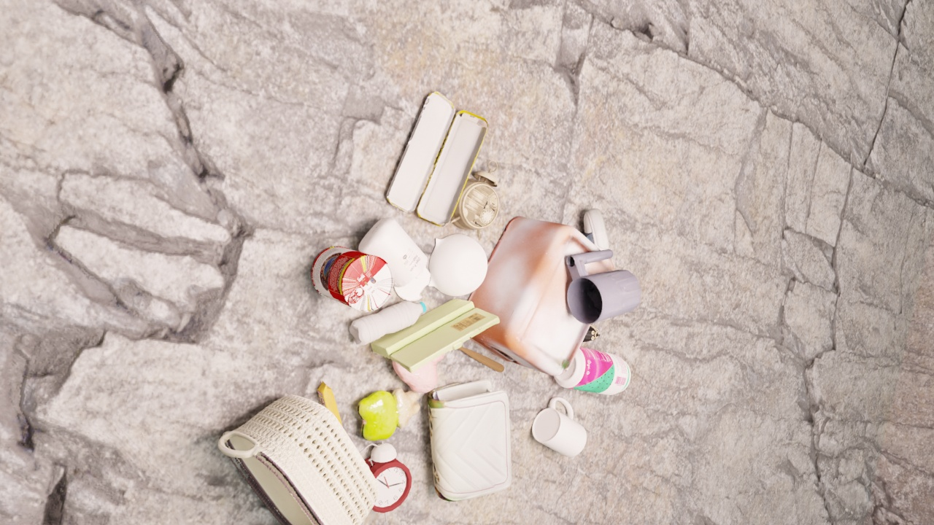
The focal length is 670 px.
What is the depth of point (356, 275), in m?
0.995
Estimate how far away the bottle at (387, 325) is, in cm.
113.1
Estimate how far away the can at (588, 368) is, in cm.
140.4
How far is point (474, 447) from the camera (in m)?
1.186
